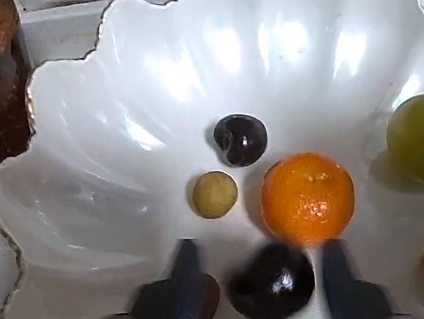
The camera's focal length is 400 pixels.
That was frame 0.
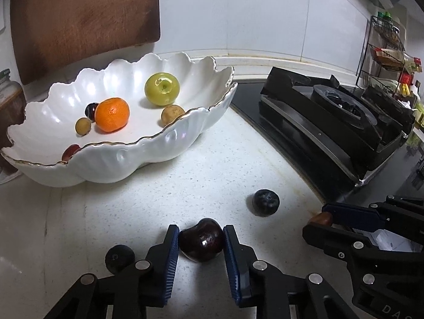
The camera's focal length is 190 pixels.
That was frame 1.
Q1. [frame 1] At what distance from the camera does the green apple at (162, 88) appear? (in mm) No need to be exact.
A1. 216 mm

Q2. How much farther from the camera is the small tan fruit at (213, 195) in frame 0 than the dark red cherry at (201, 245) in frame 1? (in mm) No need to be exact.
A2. 84 mm

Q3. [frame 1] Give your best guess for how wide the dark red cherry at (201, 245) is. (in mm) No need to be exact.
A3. 29 mm

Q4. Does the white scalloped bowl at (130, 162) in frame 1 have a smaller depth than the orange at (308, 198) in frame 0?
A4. yes

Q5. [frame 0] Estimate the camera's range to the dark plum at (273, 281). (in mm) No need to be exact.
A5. 106 mm

